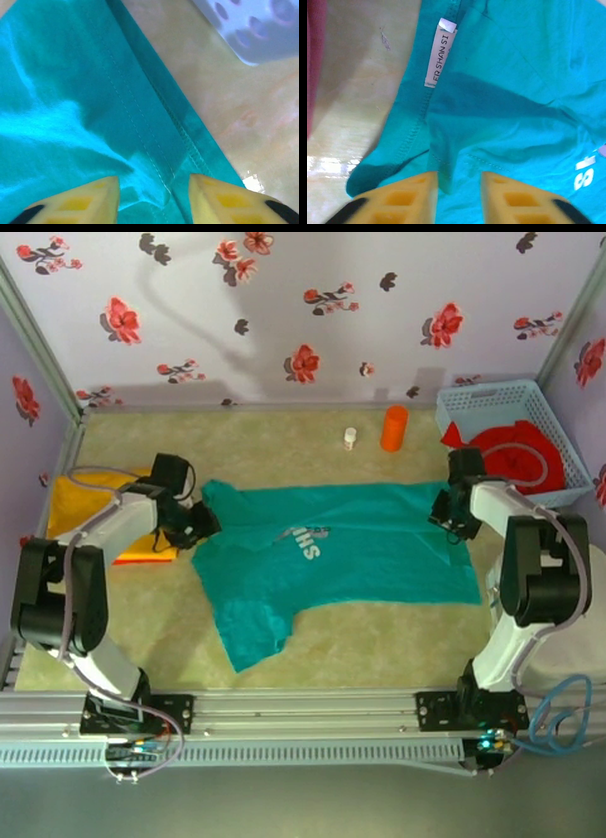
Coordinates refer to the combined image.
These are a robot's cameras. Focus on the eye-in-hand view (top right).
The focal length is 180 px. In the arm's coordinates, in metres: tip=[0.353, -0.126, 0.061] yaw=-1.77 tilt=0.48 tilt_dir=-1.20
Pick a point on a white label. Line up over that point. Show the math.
White label: at (439, 51)
Going straight down, the gripper lands at: (435, 138)
Gap right in the picture ≈ 0.003 m
Gap up in the picture ≈ 0.061 m
Picture right, in the arm's axes = (cos(yaw), sin(yaw)) = (cos(-1.77), sin(-1.77)) = (-0.198, -0.980)
Picture up, in the arm's axes = (-sin(yaw), cos(yaw)) = (0.980, -0.198)
Move = gap right · picture right + gap up · picture up = 0.003 · (-0.198, -0.980) + 0.061 · (0.980, -0.198) = (0.059, -0.015) m
Target = tip + move = (0.353, -0.126) + (0.059, -0.015) = (0.412, -0.141) m
Distance to move = √(0.059² + (-0.015)²) = 0.061 m
Lined up to begin with (within 0.02 m)? 0.061 ≥ 0.02, so no
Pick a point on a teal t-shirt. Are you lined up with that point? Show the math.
Teal t-shirt: at (508, 70)
Going straight down, the gripper lands at: (435, 138)
Gap right in the picture ≈ 0.061 m
Gap up in the picture ≈ 0.049 m
Picture right, in the arm's axes = (cos(yaw), sin(yaw)) = (cos(-1.77), sin(-1.77)) = (-0.198, -0.980)
Picture up, in the arm's axes = (-sin(yaw), cos(yaw)) = (0.980, -0.198)
Move = gap right · picture right + gap up · picture up = 0.061 · (-0.198, -0.980) + 0.049 · (0.980, -0.198) = (0.036, -0.069) m
Target = tip + move = (0.353, -0.126) + (0.036, -0.069) = (0.389, -0.195) m
Distance to move = √(0.036² + (-0.069)²) = 0.078 m
Lined up (within 0.02 m)? 0.078 ≥ 0.02, so no
